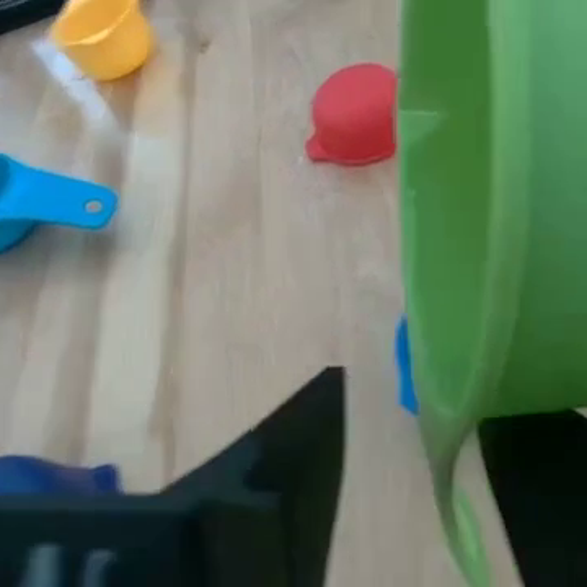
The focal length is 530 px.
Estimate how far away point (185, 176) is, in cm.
33.3
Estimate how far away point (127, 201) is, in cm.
33.5
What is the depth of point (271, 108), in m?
0.347
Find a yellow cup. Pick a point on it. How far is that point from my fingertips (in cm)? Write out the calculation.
Where the fingertips would meet: at (409, 388), depth: about 10.9 cm
Yellow cup: at (100, 30), depth: about 41.0 cm
Forward = object depth - fingertip depth = 41.0 - 10.9 = 30.1 cm
Right of the fingertips: about -21.2 cm
Down from the fingertips: about -22.8 cm
Straight-line distance = sqrt(forward^2 + right^2 + down^2) = sqrt(30.1^2 + (-21.2)^2 + (-22.8)^2) = 43.3 cm
